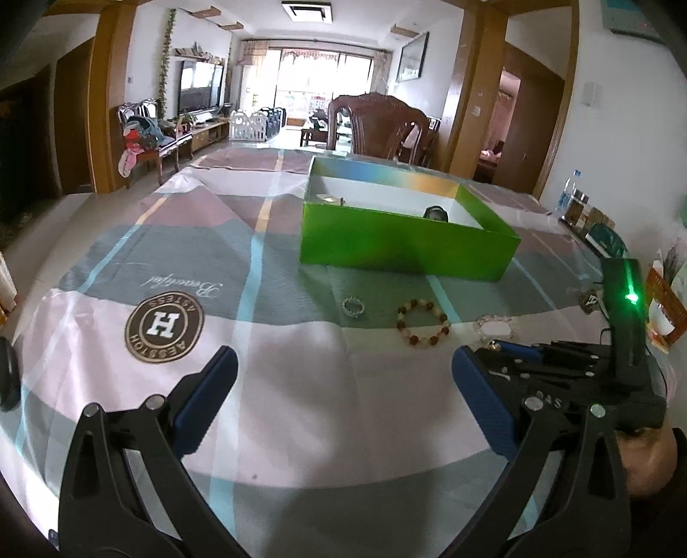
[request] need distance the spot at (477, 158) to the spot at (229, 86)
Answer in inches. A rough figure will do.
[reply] 203 in.
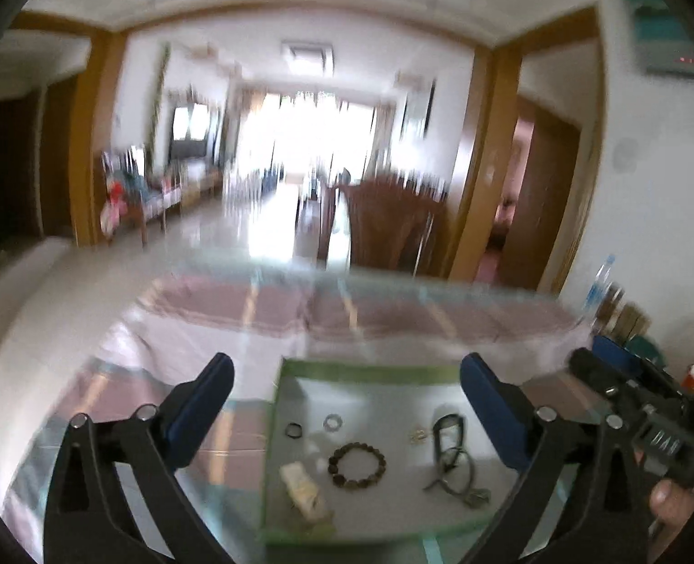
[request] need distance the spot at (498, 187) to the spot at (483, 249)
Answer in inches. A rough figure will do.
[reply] 22 in.
